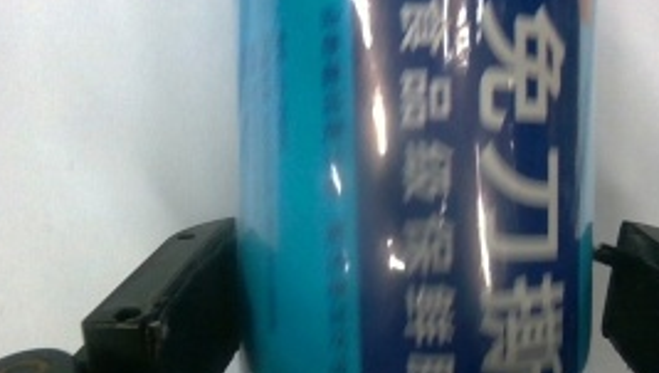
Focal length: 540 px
| viewer distance to point x=154, y=347 (metres) | 0.065 |
| point x=386, y=364 z-depth (metres) | 0.060 |
| viewer distance to point x=625, y=245 (metres) | 0.088 |
| point x=349, y=139 vs point x=85, y=156 nearer | point x=349, y=139 |
| distance from camera to point x=270, y=82 (metres) | 0.070 |
| point x=524, y=109 depth estimate (metres) | 0.065 |
